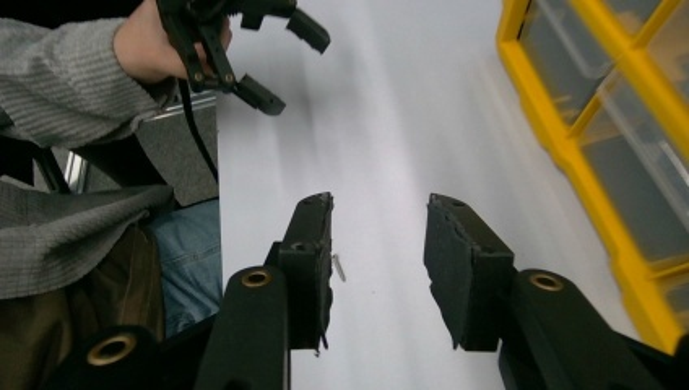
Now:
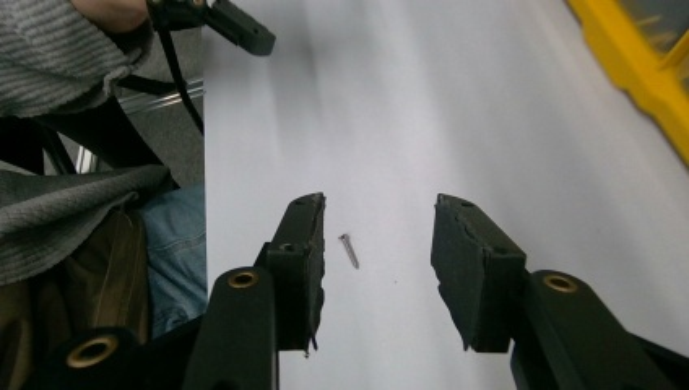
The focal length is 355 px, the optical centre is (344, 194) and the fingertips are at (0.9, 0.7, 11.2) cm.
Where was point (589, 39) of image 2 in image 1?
[524, 106]
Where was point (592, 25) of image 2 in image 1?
[525, 97]
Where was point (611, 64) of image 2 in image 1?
[538, 128]
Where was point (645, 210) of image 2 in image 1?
[556, 241]
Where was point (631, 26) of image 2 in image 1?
[549, 103]
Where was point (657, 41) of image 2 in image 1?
[565, 116]
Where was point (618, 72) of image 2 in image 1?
[542, 135]
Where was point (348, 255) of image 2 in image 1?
[337, 271]
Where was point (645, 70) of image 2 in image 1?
[558, 138]
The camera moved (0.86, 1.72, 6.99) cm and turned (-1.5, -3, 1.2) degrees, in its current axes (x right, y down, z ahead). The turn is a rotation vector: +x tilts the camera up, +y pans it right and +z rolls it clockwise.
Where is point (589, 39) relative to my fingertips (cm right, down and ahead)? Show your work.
In image 1: (524, 106)
Lens distortion: small
Without the rotation = (524, 106) rotated by (1.5, 3, -1.2) degrees = (547, 89)
Shift in y = 89 - 39 = 50 px
Pixels from centre = 89 - 194 = -105 px
Depth = (focal length * move down - pixels from centre * move ahead) / shift = (355 * 1.72 - (-105) * 6.99) / 50 = (610.6 - (-733.95)) / 50 = 1344.55 / 50 = 26.9 cm
Right of the camera ≈ 18.8 cm
Down from the camera ≈ -11.9 cm
Offset = (right, down, depth) - fingertips = (18.8, -11.9, 26.9) - (0.9, 0.7, 11.2) = (17.9, -12.6, 15.7) cm
Would closing now pinch that exact spot? no
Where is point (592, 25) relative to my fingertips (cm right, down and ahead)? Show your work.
In image 1: (525, 97)
Lens distortion: small
Without the rotation = (525, 97) rotated by (1.5, 3, -1.2) degrees = (548, 80)
Shift in y = 80 - 25 = 55 px
Pixels from centre = 80 - 194 = -114 px
Depth = (focal length * move down - pixels from centre * move ahead) / shift = (355 * 1.72 - (-114) * 6.99) / 55 = (610.6 - (-796.86)) / 55 = 1407.46 / 55 = 25.6 cm
Right of the camera ≈ 18.1 cm
Down from the camera ≈ -12.4 cm
Offset = (right, down, depth) - fingertips = (18.1, -12.4, 25.6) - (0.9, 0.7, 11.2) = (17.2, -13.1, 14.4) cm
Would closing now pinch that exact spot? no
